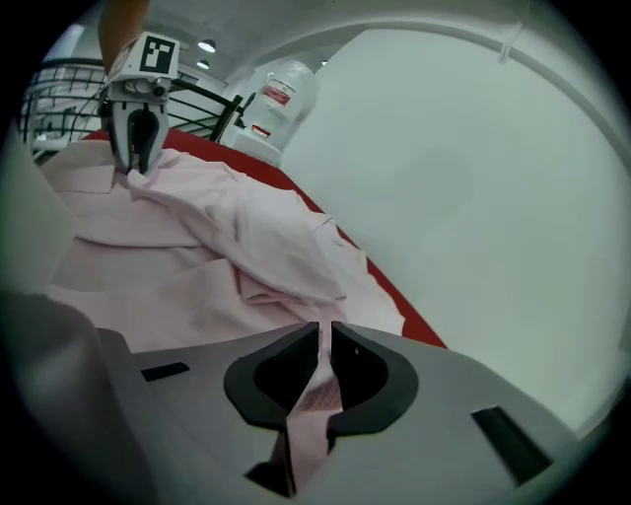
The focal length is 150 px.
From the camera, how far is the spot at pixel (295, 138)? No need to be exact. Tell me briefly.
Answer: Around 722 millimetres.
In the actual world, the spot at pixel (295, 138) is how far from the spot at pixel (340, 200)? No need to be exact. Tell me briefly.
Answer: Roughly 512 millimetres in a straight line.
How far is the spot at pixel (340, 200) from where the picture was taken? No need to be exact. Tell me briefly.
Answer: 577 millimetres.
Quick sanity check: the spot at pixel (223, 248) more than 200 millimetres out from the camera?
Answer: No.
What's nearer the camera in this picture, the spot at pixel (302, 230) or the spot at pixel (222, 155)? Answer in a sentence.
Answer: I'd say the spot at pixel (302, 230).
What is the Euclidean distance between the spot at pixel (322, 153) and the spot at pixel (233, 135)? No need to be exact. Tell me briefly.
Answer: Close to 455 millimetres.
